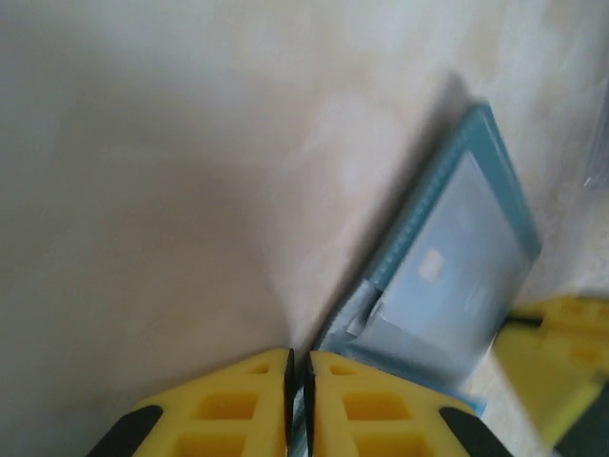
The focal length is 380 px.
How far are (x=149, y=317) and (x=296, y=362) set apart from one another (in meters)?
0.043

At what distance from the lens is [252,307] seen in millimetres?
83

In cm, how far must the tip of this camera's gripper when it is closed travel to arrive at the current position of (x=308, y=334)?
0.8

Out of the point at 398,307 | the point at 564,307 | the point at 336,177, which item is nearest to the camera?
the point at 336,177

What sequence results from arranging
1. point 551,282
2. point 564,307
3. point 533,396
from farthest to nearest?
1. point 551,282
2. point 564,307
3. point 533,396

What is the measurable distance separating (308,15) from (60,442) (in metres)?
0.091

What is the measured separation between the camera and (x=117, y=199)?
60 mm

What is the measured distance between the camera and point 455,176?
4.20 inches

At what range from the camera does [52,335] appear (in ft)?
0.197

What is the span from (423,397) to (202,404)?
0.040 meters

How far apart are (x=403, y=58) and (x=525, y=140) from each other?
78 millimetres

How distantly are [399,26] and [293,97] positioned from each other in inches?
1.34

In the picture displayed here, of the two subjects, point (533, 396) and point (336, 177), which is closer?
point (336, 177)

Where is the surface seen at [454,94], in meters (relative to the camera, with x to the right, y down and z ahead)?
(0.044, -0.039, 0.106)

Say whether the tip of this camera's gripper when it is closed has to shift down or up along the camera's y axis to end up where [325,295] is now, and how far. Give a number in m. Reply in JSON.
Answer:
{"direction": "up", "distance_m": 0.018}

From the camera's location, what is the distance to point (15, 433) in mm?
61

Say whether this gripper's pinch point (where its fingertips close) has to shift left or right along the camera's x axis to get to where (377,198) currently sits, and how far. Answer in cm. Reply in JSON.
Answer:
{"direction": "right", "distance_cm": 2.0}

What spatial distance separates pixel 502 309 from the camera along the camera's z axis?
0.161 meters

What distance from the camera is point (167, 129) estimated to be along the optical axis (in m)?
0.062

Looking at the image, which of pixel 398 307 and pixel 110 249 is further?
pixel 398 307

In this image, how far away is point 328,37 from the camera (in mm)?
76

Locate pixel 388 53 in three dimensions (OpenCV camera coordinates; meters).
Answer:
(0.021, -0.041, 0.086)

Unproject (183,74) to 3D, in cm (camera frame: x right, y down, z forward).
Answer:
(-1.9, -2.6, 6.1)

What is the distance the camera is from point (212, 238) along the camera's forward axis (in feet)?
0.238

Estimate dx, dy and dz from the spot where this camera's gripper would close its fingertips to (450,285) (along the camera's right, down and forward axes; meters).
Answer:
(0.050, -0.016, 0.031)

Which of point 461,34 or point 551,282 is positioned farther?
point 551,282
